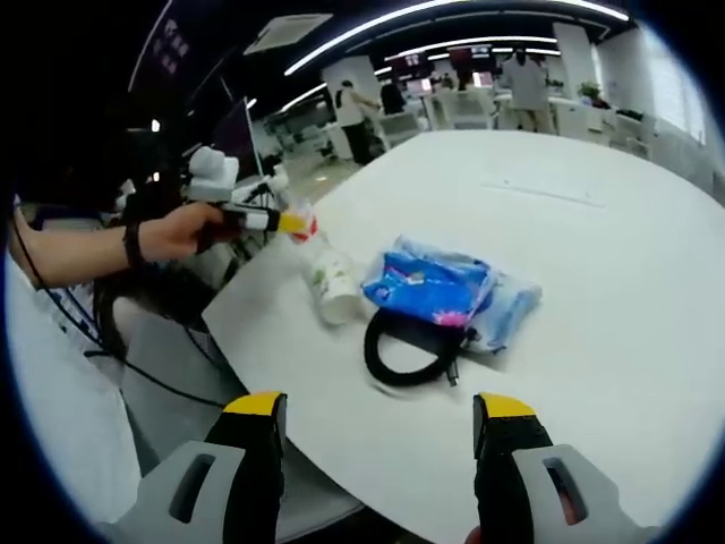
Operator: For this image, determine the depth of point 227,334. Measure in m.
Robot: Approximately 0.393 m
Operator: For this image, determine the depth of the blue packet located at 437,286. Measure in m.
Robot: Approximately 0.260 m
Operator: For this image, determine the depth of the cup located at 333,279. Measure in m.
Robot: Approximately 0.301 m
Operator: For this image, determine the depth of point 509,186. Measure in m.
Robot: Approximately 0.437 m
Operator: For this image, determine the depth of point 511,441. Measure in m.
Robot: Approximately 0.061 m
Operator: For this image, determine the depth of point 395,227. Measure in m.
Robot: Approximately 0.450 m
